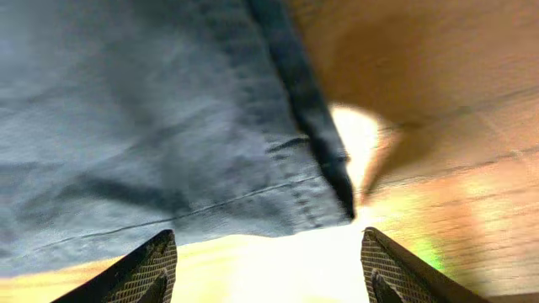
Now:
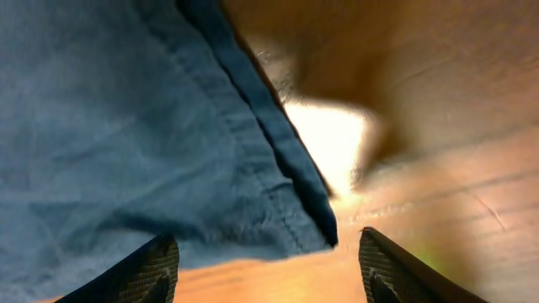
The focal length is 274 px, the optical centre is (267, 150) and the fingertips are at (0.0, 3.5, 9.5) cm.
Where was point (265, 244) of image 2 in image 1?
[267, 215]
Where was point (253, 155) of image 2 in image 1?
[259, 100]
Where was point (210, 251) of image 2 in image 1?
[197, 224]
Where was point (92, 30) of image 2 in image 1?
out of view
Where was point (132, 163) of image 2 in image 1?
[100, 112]
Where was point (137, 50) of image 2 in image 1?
out of view
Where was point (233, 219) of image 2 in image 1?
[227, 185]
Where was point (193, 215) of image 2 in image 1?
[177, 181]
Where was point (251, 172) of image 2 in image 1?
[254, 124]
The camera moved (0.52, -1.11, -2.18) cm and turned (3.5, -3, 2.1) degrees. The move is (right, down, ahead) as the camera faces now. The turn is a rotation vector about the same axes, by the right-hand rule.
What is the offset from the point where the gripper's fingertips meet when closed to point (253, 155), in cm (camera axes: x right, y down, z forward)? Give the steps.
Same point in image 1: (259, 100)
Lens distortion: small
With the camera's turn undone = (259, 100) rotated by (-3.5, 3, -2.1) degrees = (272, 117)
Disparity in y = 117 - 155 = -38 px
Pixels from centre = 117 - 150 = -33 px
Depth = (focal length × move down - pixels from centre × move ahead) / disparity = (274 × (-1.11) - (-33) × (-2.18)) / (-38) = (-304.14 - 71.94) / (-38) = -376.08 / (-38) = 9.9 cm
Right of the camera = (x - centre x) × depth / focal length = (253 - 267) × 9.9 / 274 = -0.5 cm
Down from the camera = (y - centre y) × depth / focal length = (155 - 150) × 9.9 / 274 = 0.2 cm
From the fingertips = (right, down, depth) - fingertips = (-0.5, 0.2, 9.9) - (0.0, 3.5, 9.5) = (-0.5, -3.3, 0.4) cm
Is that point where the fingertips would close? no
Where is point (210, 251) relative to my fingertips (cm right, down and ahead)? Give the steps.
Same point in image 1: (197, 224)
Lens distortion: small
With the camera's turn undone = (197, 224) rotated by (-3.5, 3, -2.1) degrees = (214, 244)
Disparity in y = 244 - 251 = -7 px, too small to triangulate
Depth ≈ 13.4 cm
Right of the camera = (x - centre x) × depth / focal length = (210 - 267) × 13.4 / 274 = -2.8 cm
Down from the camera = (y - centre y) × depth / focal length = (251 - 150) × 13.4 / 274 = 4.9 cm
From the fingertips = (right, down, depth) - fingertips = (-2.8, 4.9, 13.4) - (0.0, 3.5, 9.5) = (-2.8, 1.4, 3.9) cm
Is that point where the fingertips would close? no
